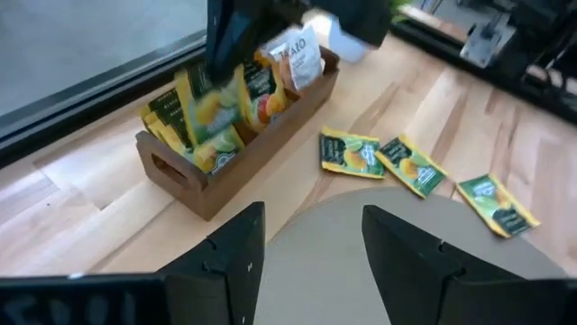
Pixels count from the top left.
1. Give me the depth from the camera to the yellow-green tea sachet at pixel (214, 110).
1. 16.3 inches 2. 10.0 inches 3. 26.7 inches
2
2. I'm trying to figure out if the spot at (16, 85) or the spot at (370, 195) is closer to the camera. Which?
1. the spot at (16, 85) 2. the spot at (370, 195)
2
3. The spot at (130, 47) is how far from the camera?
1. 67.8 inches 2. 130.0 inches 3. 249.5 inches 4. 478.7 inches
1
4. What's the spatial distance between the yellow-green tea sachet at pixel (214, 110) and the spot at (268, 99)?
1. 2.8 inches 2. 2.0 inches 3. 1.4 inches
1
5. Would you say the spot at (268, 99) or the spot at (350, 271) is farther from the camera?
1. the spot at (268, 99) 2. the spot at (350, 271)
1
